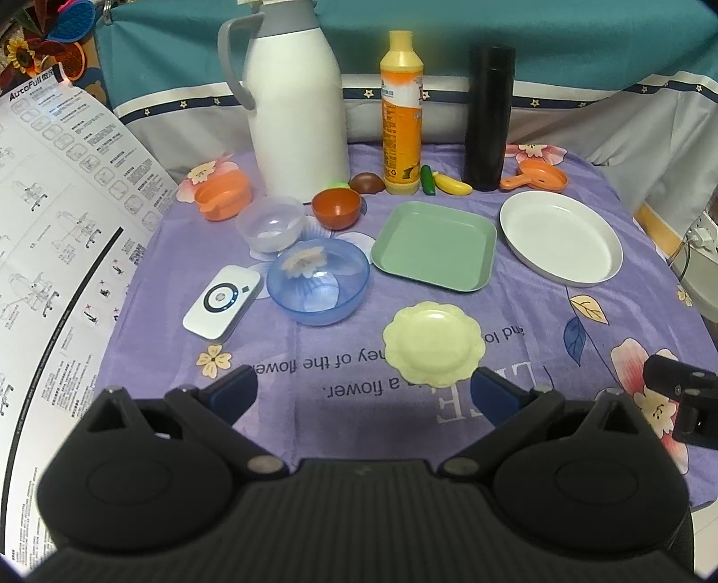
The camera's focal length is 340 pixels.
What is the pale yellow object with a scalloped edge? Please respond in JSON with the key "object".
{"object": "plate"}
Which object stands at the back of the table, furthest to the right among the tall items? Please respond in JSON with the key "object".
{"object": "black cylindrical bottle"}
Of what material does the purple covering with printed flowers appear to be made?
Woven fabric.
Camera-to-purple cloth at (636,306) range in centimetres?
31.4
